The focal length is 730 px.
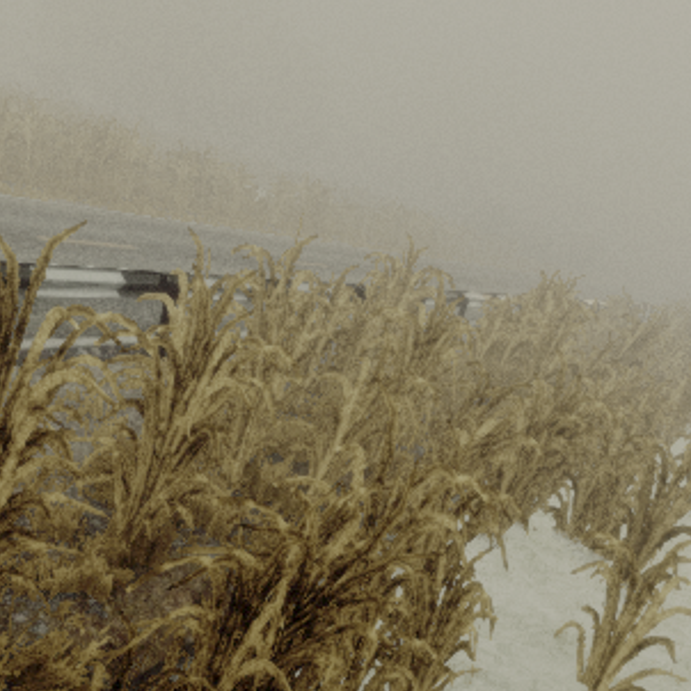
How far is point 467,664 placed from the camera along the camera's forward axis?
5.32 meters

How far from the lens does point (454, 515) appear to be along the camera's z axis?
14.6ft

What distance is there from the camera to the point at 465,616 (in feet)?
12.6

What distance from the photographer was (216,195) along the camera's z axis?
23.6m

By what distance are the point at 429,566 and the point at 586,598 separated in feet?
9.24

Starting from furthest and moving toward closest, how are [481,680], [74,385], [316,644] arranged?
[74,385] → [481,680] → [316,644]

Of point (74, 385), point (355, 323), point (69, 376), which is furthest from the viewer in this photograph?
point (355, 323)

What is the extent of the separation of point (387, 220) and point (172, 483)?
27648mm

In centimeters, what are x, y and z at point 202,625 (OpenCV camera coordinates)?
(-56, 113, 296)

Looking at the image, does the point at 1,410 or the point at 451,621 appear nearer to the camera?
the point at 1,410

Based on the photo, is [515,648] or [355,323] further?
[355,323]

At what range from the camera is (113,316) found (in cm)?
376

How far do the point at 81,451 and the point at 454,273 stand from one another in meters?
21.2

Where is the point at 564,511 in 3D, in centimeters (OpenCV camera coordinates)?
(234, 176, 746)

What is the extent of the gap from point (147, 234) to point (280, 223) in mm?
10882

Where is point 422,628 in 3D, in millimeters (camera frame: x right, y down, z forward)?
(459, 1644, 4137)

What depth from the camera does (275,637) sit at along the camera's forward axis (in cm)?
331

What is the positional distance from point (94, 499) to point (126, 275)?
10.8 feet

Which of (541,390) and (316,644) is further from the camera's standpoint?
(541,390)
